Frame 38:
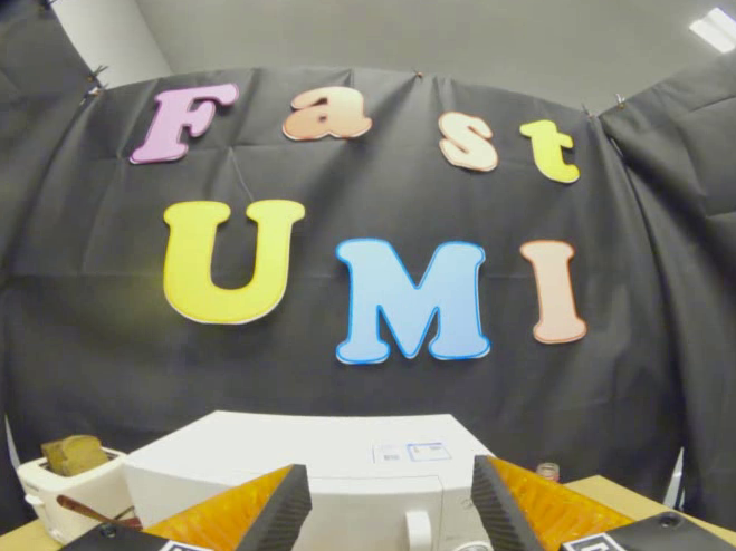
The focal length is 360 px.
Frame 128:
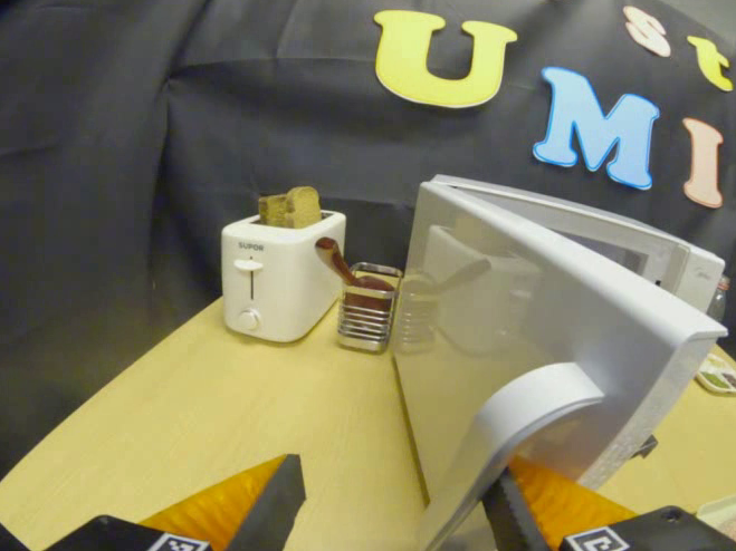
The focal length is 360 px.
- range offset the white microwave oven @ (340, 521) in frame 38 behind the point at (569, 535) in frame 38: 21.3 centimeters
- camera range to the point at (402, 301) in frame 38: 84.1 centimeters
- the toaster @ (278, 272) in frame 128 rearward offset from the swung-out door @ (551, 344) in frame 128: 34.2 centimeters
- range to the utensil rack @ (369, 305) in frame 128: 50.0 centimeters
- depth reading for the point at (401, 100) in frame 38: 111.9 centimeters
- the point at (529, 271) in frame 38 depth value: 91.4 centimeters
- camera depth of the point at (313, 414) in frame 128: 37.2 centimeters
